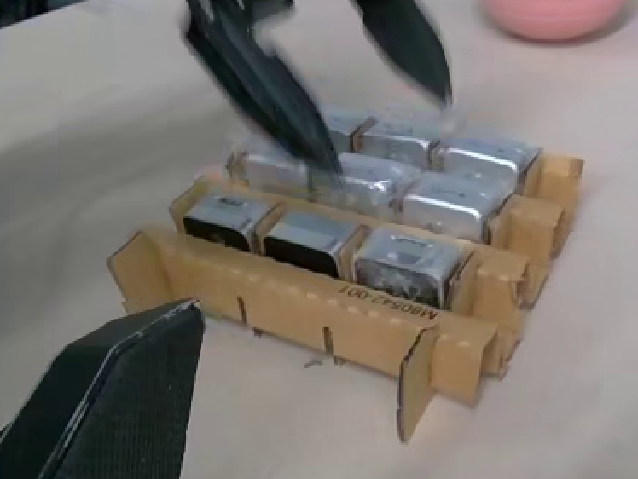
farther from camera: pixel (458, 169) or pixel (442, 355)? Tell me briefly. Pixel (458, 169) is further.
pixel (294, 292) or pixel (149, 370) nearer to camera
Tell me briefly. Pixel (149, 370) is in front.
What's the depth of pixel (120, 360) in this frame? Tell me briefly. Around 7.5 cm.
What depth does the camera see the cameras at pixel (360, 198) at? Tell me briefly. 31.9 cm.
Does the gap between the lens and pixel (519, 222) exceed 10 cm? (yes/no) yes
